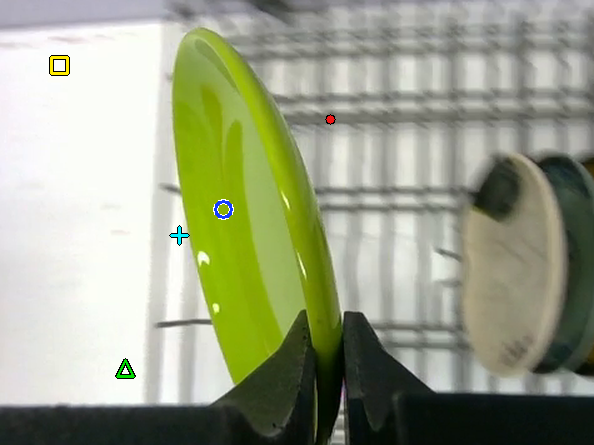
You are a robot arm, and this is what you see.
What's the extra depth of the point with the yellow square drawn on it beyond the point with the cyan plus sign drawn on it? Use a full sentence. In this image, the point with the yellow square drawn on it is behind the point with the cyan plus sign drawn on it by roughly 79mm.
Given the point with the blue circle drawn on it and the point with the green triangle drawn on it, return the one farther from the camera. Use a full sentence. Of the pair the point with the blue circle drawn on it and the point with the green triangle drawn on it, the one farther out is the point with the green triangle drawn on it.
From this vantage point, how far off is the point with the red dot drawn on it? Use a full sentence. The depth of the point with the red dot drawn on it is 470mm.
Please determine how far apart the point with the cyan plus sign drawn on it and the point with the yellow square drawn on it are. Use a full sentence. distance from the point with the cyan plus sign drawn on it to the point with the yellow square drawn on it is roughly 251mm
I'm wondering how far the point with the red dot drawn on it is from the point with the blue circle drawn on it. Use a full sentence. The direct distance between the point with the blue circle drawn on it and the point with the red dot drawn on it works out to 284mm.
